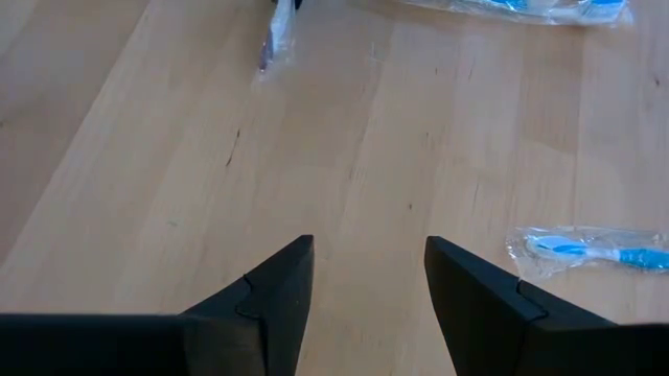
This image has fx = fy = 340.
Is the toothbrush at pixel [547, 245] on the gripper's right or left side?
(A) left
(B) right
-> B
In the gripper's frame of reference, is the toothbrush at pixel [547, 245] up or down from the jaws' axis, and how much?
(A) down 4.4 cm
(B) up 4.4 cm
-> A
